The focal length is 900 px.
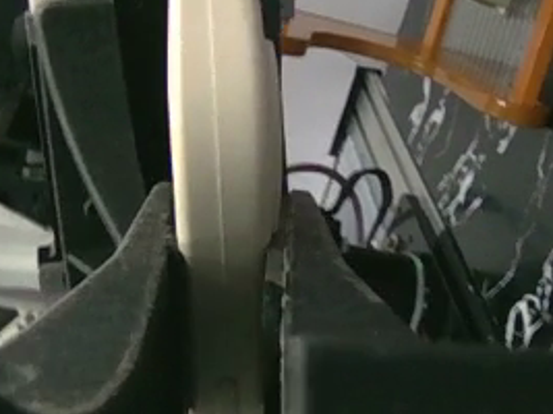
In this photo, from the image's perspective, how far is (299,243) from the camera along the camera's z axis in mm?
115

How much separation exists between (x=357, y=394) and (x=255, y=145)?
0.080 m

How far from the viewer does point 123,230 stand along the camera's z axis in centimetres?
23.0

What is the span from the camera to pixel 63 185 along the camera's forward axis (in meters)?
0.257

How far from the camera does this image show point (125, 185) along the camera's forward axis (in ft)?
0.765

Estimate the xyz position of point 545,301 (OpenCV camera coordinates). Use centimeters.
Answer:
(13.8, 4.7, 46.9)

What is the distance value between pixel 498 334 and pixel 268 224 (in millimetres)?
424

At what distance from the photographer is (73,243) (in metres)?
0.262

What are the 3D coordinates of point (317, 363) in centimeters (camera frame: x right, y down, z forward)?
(0.2, 0.6, 3.5)

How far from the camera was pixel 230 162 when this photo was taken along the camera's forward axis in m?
0.112

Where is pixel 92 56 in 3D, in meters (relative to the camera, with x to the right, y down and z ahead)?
(-0.050, -0.040, 0.239)

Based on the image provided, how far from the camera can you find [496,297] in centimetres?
52.3

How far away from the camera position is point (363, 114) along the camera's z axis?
33.62 inches

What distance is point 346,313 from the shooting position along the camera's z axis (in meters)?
0.091
